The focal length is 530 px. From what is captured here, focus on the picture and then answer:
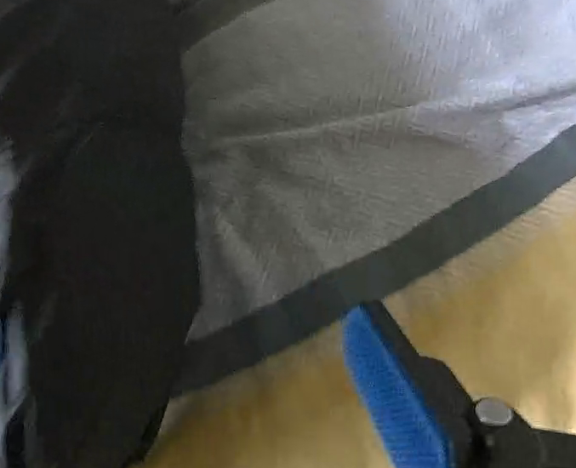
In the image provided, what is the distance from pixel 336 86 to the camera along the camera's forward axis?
10.73 inches

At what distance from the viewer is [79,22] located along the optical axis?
0.693ft

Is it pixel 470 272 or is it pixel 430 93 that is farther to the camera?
pixel 430 93

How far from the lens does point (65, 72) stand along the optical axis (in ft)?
0.649

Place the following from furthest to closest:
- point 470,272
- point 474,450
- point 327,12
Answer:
1. point 327,12
2. point 470,272
3. point 474,450

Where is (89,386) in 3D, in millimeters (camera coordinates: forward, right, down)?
(167, -66, 55)

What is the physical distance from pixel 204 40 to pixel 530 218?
0.220 m

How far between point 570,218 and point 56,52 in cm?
24.7

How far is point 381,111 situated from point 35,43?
172mm

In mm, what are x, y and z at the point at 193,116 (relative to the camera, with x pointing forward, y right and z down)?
(294, -54, -68)

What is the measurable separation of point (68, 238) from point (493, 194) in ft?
0.616

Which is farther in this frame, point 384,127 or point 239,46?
point 239,46

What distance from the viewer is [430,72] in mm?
260

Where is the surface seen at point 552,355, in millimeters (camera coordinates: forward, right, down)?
(205, 118, 55)

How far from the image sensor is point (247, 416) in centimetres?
23.0

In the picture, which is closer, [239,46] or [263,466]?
[263,466]

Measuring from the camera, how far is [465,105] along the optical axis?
25.0cm

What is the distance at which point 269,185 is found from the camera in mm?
266

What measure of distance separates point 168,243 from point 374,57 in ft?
0.496

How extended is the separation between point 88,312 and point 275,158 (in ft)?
0.441

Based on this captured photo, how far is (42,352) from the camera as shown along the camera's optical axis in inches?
6.03

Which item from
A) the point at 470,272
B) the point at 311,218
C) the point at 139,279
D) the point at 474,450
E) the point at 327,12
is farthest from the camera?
the point at 327,12

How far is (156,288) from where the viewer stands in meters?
0.205
